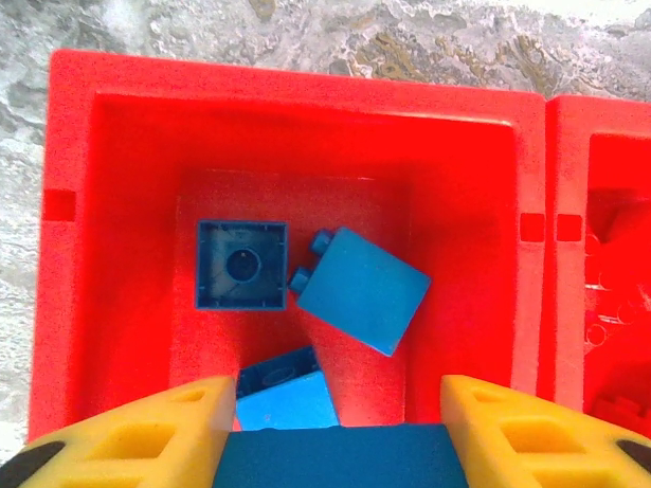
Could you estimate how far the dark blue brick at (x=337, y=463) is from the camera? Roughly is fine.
Approximately 3 inches
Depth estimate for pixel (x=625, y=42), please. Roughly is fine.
Approximately 8 inches
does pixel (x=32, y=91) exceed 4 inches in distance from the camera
Yes
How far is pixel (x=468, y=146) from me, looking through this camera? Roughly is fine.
Approximately 5 inches
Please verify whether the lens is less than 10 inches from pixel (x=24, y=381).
Yes
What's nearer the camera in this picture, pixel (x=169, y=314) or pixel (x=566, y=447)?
Pixel (x=566, y=447)
